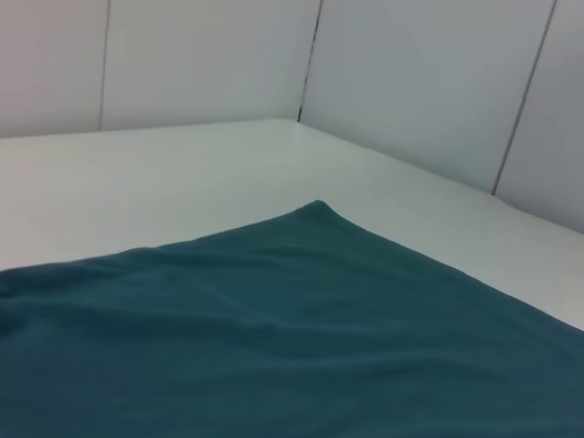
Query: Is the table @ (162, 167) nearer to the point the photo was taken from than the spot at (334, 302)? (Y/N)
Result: N.
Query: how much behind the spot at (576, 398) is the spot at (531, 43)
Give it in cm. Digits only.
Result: 41.7
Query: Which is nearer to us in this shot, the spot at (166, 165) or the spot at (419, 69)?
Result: spot at (166, 165)
